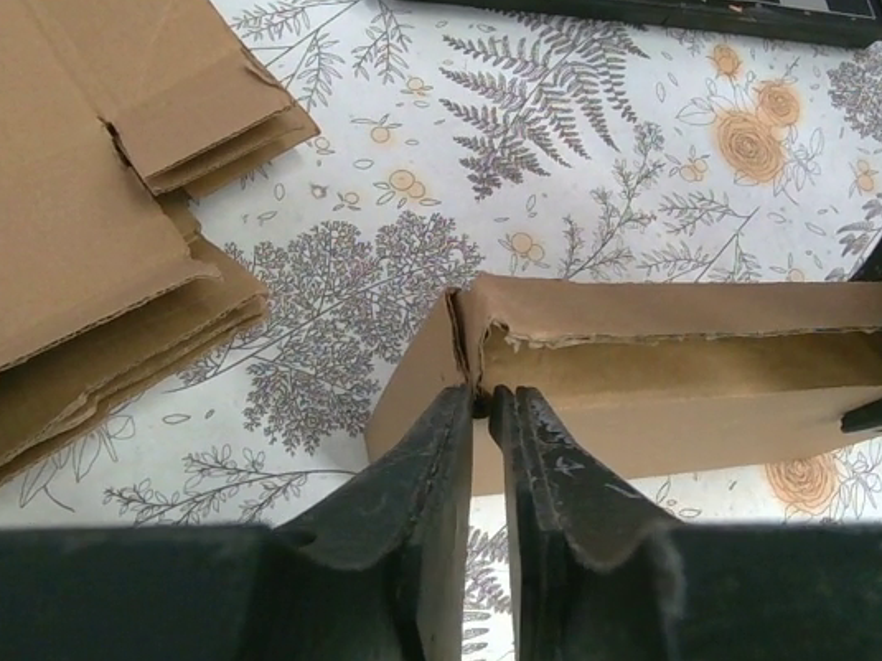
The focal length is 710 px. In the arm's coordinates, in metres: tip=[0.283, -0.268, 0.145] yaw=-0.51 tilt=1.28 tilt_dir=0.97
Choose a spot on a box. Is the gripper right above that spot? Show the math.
Box: at (698, 375)
Going straight down, the gripper lands at: (489, 401)
Offset right in the image ≈ 0.052 m
Offset up in the image ≈ 0.011 m
Image right, in the arm's axes = (cos(yaw), sin(yaw)) = (cos(-0.51), sin(-0.51)) = (0.873, -0.488)
Image up, in the arm's axes = (-sin(yaw), cos(yaw)) = (0.488, 0.873)
Move = offset right * image right + offset up * image up = 0.052 * (0.873, -0.488) + 0.011 * (0.488, 0.873) = (0.051, -0.016) m
Target = tip + move = (0.283, -0.268) + (0.051, -0.016) = (0.334, -0.284) m
Distance to move = sqrt(0.051^2 + (-0.016)^2) = 0.053 m
Lined up (within 0.02 m)? 0.053 >= 0.02, so no
